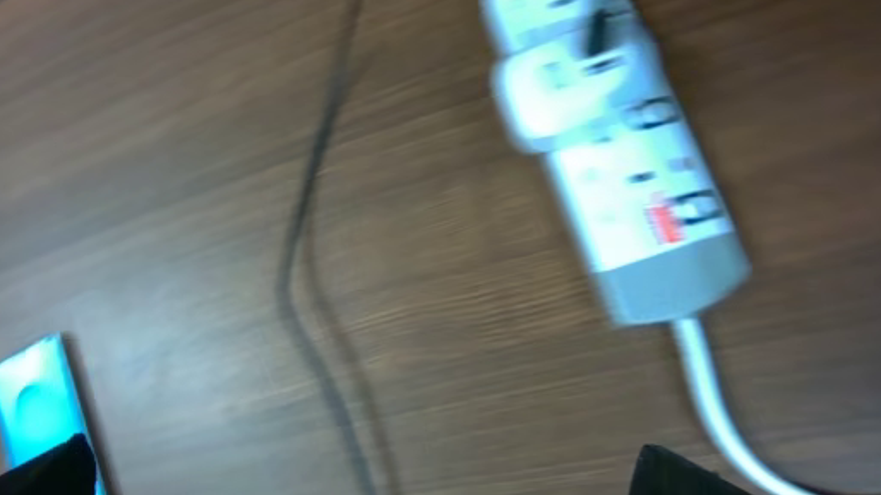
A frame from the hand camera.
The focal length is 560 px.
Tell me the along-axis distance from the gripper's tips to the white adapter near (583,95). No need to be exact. Close to 20 cm.
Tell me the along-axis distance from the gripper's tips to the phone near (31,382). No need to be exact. Close to 25 cm.
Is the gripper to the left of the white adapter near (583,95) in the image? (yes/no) Yes
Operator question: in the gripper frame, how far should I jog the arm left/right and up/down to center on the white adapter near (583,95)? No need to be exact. It's 10 cm to the right and 4 cm up in the gripper's frame.
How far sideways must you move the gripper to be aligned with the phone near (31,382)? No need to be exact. 24 cm to the left or so.
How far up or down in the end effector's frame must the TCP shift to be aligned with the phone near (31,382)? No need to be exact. The gripper's vertical error to the phone near (31,382), expressed in its own frame, is 17 cm down.
